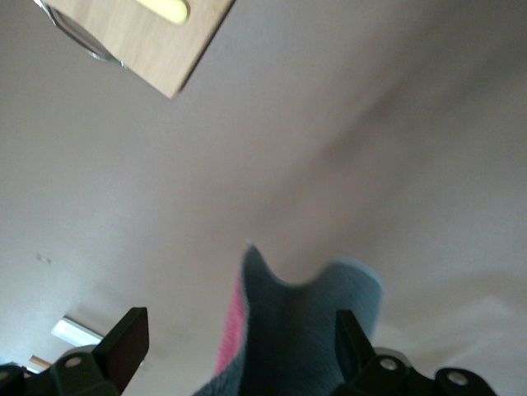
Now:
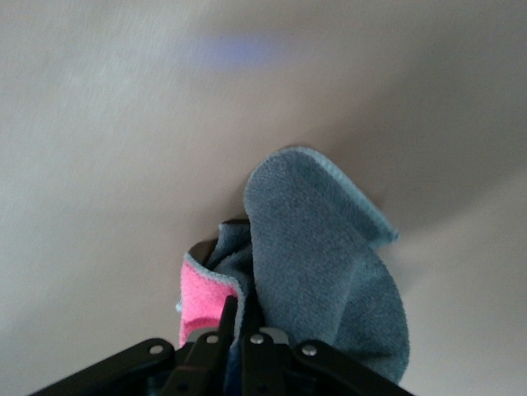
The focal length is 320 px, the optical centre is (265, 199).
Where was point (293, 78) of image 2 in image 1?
[358, 18]
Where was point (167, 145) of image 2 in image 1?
[300, 66]
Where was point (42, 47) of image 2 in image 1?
[245, 32]
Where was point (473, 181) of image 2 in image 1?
[473, 50]
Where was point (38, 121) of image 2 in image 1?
[243, 67]
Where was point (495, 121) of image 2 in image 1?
[478, 11]
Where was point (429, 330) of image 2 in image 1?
[466, 156]
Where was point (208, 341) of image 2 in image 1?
on the gripper
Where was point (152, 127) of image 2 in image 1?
[293, 58]
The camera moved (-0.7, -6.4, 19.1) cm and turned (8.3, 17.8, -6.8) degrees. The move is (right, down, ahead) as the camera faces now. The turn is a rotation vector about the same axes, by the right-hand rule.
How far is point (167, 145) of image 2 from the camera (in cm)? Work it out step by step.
Same point in image 1: (300, 66)
Lens distortion: small
With the camera's turn undone = (300, 66) rotated by (-8.3, -17.8, 6.8) degrees = (213, 116)
Shift in x = 213 - 167 = 46 px
Pixels from centre = 213 - 265 = -52 px
Depth = (focal length * move right - pixels from centre * move ahead) / shift = (320 * (-0.7) - (-52) * 19.1) / 46 = (-224 - (-993.2)) / 46 = 769.2 / 46 = 16.7 cm
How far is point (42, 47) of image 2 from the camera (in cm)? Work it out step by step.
Same point in image 1: (245, 32)
Lens distortion: small
With the camera's turn undone = (245, 32) rotated by (-8.3, -17.8, 6.8) degrees = (163, 73)
Shift in x = 163 - 42 = 121 px
Pixels from centre = 163 - 265 = -102 px
Depth = (focal length * move right - pixels from centre * move ahead) / shift = (320 * (-0.7) - (-102) * 19.1) / 121 = (-224 - (-1948.2)) / 121 = 1724.2 / 121 = 14.2 cm
